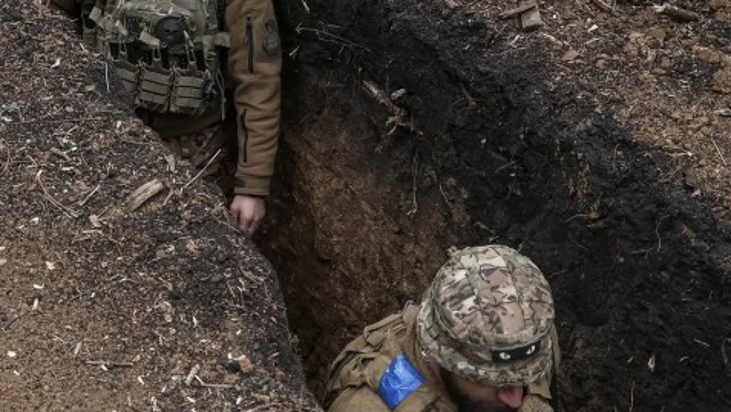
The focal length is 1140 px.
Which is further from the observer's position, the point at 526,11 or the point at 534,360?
the point at 526,11

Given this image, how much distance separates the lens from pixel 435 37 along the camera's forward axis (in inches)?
224

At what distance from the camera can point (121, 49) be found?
594 centimetres

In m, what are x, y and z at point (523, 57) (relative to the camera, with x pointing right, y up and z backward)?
(0.74, 0.70, -5.47)

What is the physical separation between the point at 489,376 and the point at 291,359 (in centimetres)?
86

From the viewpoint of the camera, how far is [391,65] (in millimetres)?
5911

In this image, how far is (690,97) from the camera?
17.3 feet

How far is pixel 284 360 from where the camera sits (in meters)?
4.43

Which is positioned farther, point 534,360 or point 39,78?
point 39,78

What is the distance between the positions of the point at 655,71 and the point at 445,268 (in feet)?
5.86

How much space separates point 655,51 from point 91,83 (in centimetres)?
265

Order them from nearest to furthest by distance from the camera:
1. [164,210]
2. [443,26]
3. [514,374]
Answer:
[514,374]
[164,210]
[443,26]

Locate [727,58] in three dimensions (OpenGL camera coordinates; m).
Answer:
(1.65, 0.68, -5.42)

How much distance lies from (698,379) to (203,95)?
287 cm

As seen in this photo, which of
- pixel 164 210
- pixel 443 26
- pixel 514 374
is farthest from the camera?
pixel 443 26

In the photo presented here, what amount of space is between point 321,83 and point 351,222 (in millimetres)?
802

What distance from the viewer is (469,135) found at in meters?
5.64

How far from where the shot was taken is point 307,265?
6.75 metres

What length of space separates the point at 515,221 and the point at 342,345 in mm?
1592

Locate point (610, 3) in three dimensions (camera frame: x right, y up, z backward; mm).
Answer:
(1177, 982, -5661)

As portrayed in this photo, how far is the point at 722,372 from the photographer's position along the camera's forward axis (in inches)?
189

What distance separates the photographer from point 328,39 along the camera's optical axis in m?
6.22

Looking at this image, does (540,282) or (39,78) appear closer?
(540,282)
